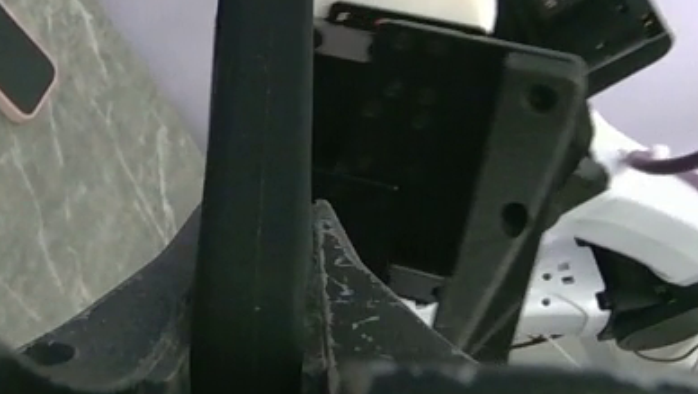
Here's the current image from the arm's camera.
Q1. how far away is the spot at pixel (60, 29) from the camera in this shot
[mm] Reply in plain English.
A1. Somewhere near 653 millimetres.

Q2. From where the camera is, is the spot at pixel (515, 98) the more distant one compared to the spot at pixel (164, 353)? Yes or no?
A2. yes

Q3. For this image, determine the depth of the spot at pixel (121, 301). [mm] Reply in plain English.
A3. Looks like 93 millimetres.

Q4. the spot at pixel (371, 234) further from lens than the spot at pixel (272, 301)
Yes or no?
A4. yes

Q5. Estimate how far the spot at pixel (515, 98) lies from the spot at pixel (65, 53) in the physical scene. [mm] Reply in plain English.
A5. About 537 millimetres.

Q6. Depth of the spot at pixel (65, 53) from the viewer? [mm] Reply in plain English.
A6. Maybe 650 millimetres.

